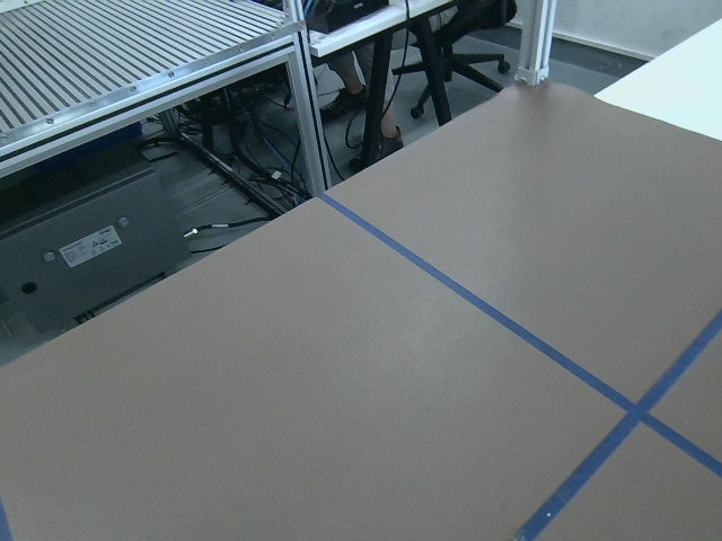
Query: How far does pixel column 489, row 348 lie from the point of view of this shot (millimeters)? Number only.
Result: 432
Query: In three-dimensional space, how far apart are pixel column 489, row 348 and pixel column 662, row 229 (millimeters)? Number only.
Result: 227
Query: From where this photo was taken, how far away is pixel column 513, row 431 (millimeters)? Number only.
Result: 381
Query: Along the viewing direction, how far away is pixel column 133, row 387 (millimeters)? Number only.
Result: 444
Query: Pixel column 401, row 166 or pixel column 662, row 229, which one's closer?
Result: pixel column 662, row 229
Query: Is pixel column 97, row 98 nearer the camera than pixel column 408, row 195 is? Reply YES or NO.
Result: NO.
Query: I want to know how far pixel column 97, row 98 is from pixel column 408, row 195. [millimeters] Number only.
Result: 659
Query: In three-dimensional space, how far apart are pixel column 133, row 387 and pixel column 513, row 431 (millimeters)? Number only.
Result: 310
